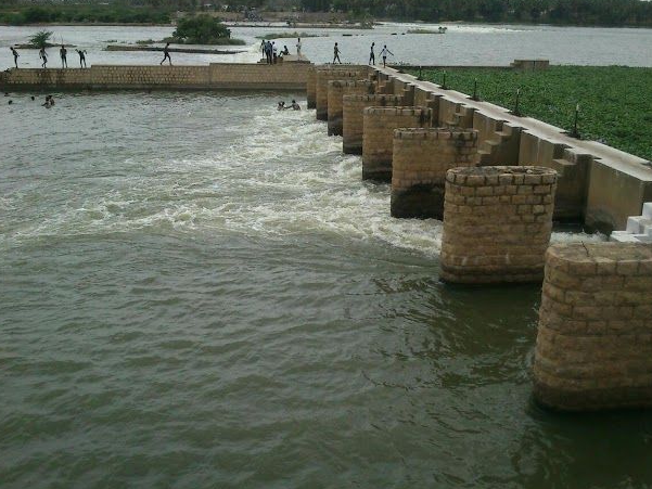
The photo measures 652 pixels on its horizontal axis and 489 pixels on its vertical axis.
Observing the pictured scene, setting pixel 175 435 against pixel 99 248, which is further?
pixel 99 248

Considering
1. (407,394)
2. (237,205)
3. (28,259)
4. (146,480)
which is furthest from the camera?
(237,205)

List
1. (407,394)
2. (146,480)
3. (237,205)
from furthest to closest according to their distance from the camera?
1. (237,205)
2. (407,394)
3. (146,480)

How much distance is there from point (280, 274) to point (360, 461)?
217 inches

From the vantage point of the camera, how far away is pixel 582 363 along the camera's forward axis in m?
7.63

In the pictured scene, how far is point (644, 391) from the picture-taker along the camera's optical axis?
781 centimetres

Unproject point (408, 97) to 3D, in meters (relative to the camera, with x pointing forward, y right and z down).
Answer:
(26.75, 3.10, -5.54)

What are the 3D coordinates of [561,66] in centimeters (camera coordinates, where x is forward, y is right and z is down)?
(4311, 1430, -1081)

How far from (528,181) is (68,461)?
7489 mm

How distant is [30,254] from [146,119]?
1990cm

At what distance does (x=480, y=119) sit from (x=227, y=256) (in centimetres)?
878

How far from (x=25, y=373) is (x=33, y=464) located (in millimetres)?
2164

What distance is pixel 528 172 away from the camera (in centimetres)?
1121

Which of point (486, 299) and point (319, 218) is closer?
point (486, 299)

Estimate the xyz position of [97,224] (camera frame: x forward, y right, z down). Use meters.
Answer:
(15.63, -4.99, -0.43)

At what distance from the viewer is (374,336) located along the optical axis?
33.2 feet

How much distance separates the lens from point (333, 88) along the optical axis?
27.6 metres

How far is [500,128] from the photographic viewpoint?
17.3 meters

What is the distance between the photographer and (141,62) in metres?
61.8

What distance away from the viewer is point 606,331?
24.7 feet

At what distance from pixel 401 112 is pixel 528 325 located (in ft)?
33.1

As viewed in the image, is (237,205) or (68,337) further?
(237,205)

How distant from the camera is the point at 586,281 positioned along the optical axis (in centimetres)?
742
